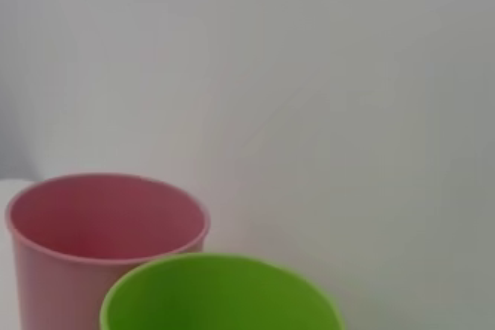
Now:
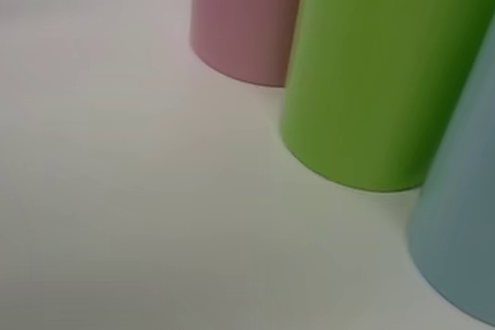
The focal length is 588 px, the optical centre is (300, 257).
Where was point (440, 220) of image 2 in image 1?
out of view
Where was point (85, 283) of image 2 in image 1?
out of view
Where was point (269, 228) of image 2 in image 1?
out of view
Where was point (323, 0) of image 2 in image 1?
out of view
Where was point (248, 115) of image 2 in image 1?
out of view
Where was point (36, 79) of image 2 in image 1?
out of view
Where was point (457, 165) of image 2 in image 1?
out of view
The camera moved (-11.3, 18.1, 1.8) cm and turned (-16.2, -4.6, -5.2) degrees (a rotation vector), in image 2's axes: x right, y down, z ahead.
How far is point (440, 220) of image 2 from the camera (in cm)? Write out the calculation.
Same point in image 1: out of view, so can't triangulate
Depth ≈ 40.4 cm
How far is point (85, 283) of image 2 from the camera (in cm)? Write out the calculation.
Same point in image 1: out of view, so can't triangulate
Depth ≈ 36.5 cm
